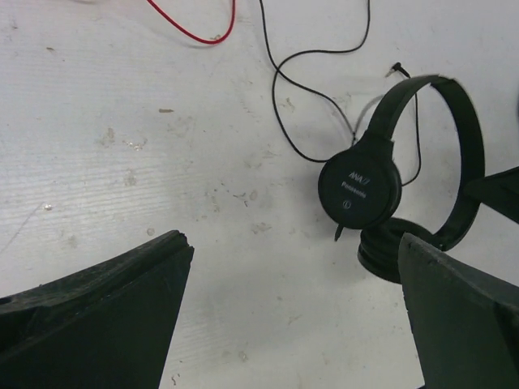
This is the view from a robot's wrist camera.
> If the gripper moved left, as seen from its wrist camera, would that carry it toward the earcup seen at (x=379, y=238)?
no
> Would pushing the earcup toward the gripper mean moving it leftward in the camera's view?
yes
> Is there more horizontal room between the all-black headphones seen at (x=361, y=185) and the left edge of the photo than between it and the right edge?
yes
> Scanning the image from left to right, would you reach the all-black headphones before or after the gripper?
after
